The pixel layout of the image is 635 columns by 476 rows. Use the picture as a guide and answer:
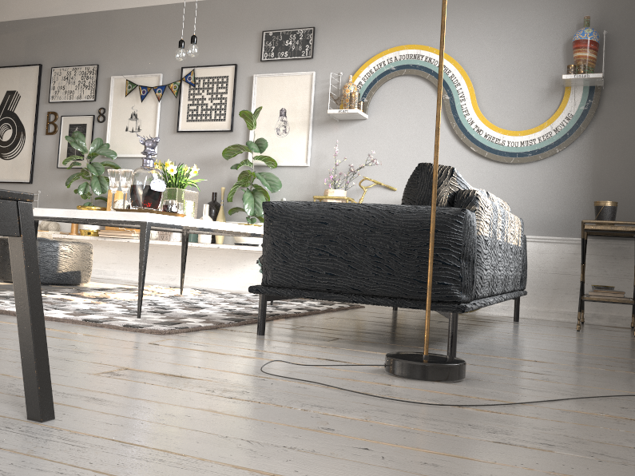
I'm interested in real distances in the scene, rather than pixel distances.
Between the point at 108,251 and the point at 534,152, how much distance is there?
3941 mm

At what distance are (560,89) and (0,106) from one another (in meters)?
5.52

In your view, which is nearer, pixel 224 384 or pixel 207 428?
pixel 207 428

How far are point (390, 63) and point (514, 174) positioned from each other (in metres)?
1.32

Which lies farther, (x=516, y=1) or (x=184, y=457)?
(x=516, y=1)

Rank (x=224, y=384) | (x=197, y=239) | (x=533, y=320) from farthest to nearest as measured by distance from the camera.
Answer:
(x=197, y=239) → (x=533, y=320) → (x=224, y=384)

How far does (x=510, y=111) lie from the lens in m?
5.33

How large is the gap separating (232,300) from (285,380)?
107 inches

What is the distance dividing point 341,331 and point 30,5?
5.65 metres

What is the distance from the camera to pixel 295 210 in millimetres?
2961

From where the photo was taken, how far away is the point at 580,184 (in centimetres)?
512

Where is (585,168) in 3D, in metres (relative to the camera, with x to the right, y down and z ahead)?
(1.91, -0.50, 5.12)

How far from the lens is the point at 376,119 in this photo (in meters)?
5.72

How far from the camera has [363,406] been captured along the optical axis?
1.75 m

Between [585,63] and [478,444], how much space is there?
416 cm

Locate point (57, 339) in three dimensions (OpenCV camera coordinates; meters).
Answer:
(-0.94, 0.37, 2.53)

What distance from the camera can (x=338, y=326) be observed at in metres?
3.69

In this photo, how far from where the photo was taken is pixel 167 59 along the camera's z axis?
6518 mm

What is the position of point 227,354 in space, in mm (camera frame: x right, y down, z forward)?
(-317, 407, 2480)

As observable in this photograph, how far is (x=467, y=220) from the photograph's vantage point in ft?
9.06

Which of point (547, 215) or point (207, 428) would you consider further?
point (547, 215)

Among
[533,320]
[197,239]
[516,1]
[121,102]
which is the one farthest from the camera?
[121,102]

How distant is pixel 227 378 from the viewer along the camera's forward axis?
2009 mm
